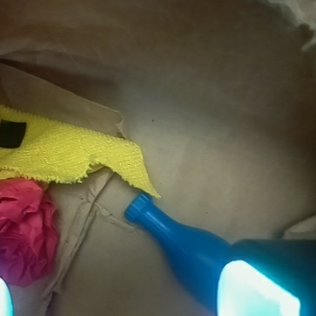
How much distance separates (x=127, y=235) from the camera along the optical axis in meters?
0.147

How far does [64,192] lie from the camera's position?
143 millimetres

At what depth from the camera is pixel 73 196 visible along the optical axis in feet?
0.472

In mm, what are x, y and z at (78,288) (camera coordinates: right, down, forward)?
(-40, 68, 139)

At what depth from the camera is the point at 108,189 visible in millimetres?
148

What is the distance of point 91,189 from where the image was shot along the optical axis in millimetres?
147

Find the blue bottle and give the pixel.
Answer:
(181, 238)

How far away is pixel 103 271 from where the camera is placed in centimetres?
14.3

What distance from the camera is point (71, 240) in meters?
0.140

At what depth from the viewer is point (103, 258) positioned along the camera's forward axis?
14.4cm

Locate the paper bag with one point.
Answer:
(216, 63)
